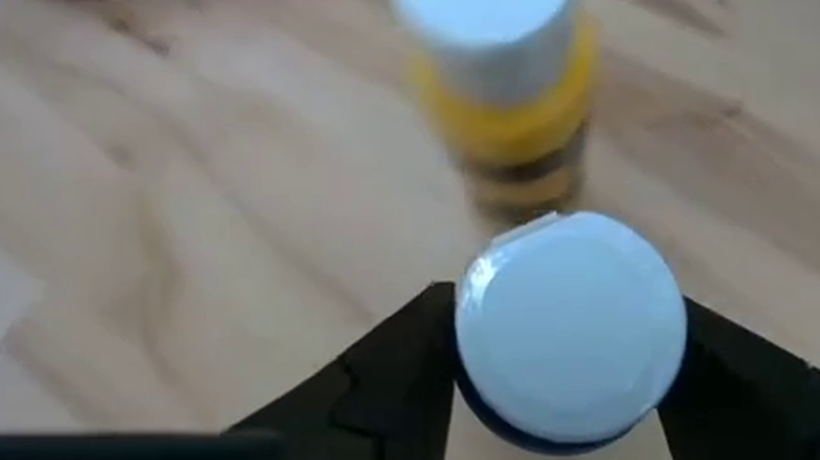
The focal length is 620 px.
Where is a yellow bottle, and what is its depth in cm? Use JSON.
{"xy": [499, 50], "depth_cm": 8.6}
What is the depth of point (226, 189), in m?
0.192
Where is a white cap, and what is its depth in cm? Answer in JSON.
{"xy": [574, 323], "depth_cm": 7.3}
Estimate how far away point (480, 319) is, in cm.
7.5
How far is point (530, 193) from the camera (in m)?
0.139
